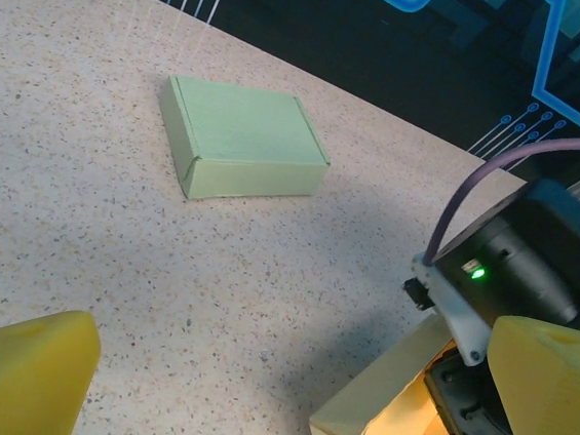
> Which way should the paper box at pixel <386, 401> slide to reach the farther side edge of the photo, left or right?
Left
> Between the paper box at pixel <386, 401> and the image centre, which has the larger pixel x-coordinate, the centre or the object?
The object
